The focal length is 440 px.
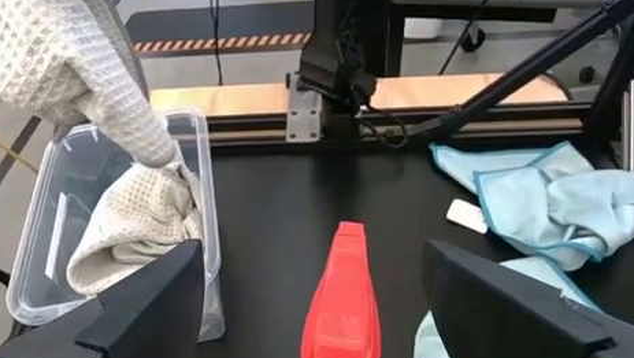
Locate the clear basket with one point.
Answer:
[41,269]

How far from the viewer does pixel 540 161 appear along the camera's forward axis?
620mm

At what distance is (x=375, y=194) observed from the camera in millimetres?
619

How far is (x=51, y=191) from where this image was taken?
0.475 meters

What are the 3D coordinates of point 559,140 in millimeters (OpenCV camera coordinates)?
(339, -53, 658)

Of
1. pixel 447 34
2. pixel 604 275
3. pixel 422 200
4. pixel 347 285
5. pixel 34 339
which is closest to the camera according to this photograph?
pixel 34 339

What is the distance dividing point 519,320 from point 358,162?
1.933 feet

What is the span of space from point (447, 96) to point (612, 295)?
365 mm

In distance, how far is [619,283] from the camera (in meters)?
0.509

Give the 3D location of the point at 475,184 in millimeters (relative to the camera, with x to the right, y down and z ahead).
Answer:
(205, 8, 600)

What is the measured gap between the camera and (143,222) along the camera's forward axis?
46.5 cm

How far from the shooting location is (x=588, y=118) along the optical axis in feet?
2.139

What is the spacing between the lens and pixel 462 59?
7.819ft

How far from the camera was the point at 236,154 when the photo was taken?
2.249 ft

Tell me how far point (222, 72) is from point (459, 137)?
1.998 meters

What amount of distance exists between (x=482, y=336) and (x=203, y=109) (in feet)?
2.377

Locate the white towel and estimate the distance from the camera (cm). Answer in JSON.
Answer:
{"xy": [41, 34], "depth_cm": 24.5}

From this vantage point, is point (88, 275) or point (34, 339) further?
point (88, 275)

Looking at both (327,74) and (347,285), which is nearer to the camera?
(347,285)
